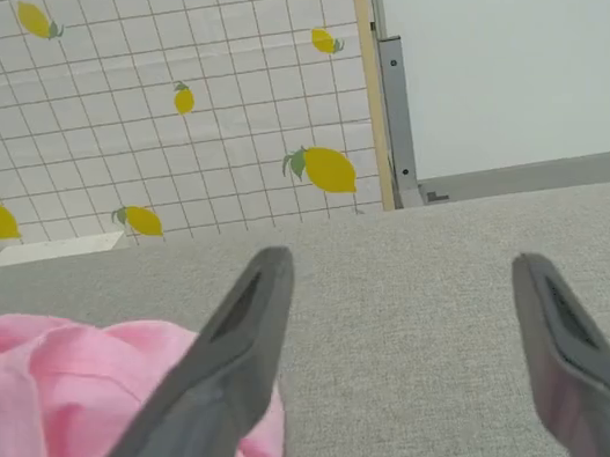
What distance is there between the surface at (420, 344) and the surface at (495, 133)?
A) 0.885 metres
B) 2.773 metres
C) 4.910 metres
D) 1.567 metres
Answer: A
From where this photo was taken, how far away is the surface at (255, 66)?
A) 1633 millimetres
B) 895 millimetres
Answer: B
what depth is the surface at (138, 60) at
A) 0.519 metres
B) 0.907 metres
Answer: B
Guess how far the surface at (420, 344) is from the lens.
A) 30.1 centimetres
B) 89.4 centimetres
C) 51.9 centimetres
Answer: A
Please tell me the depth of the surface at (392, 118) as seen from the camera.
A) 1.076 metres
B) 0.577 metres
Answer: A
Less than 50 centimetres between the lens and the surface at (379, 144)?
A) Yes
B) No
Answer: B
